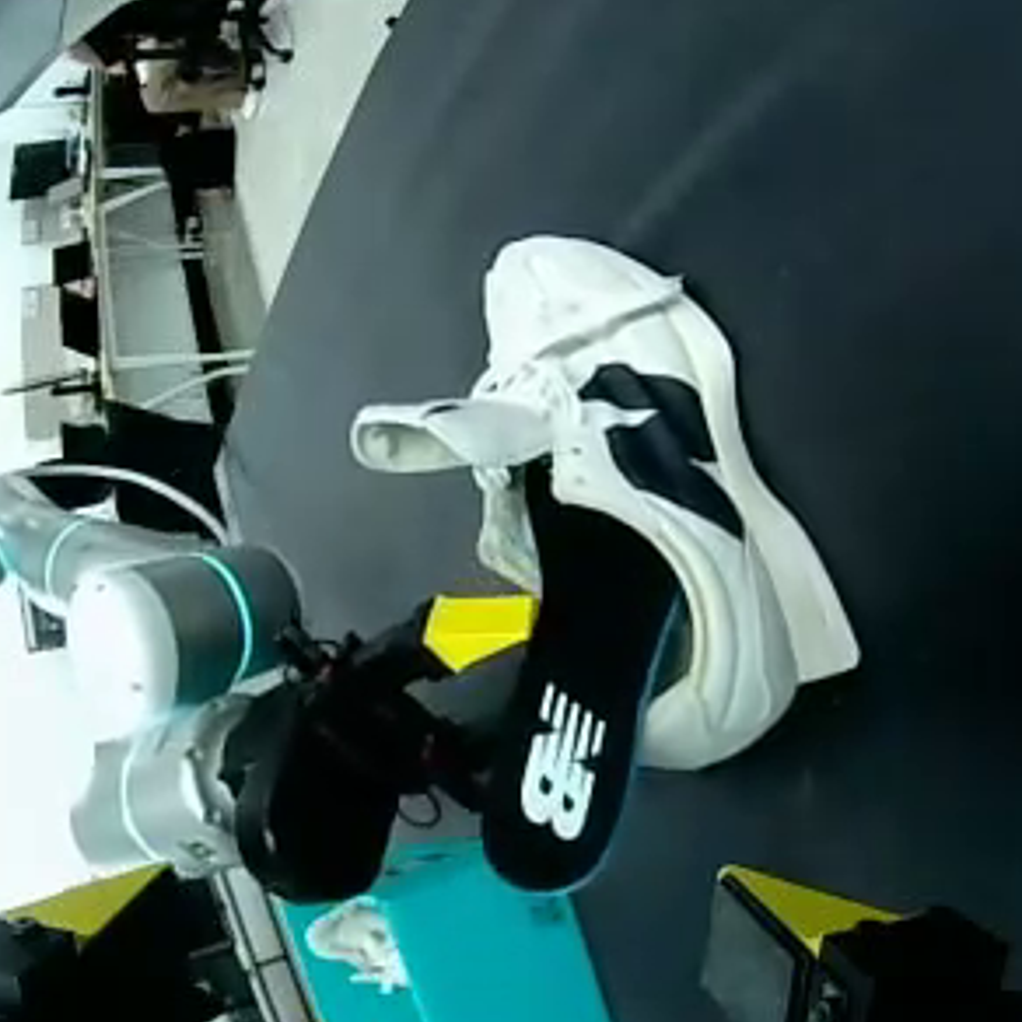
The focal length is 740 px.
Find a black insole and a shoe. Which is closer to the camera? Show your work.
Black insole: pixel (561, 775), depth ≈ 25.2 cm
Shoe: pixel (607, 383), depth ≈ 31.0 cm
Depths: 25.2 < 31.0
Closer: black insole
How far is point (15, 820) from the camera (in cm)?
271.2
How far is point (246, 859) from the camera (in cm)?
29.6
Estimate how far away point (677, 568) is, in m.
0.276
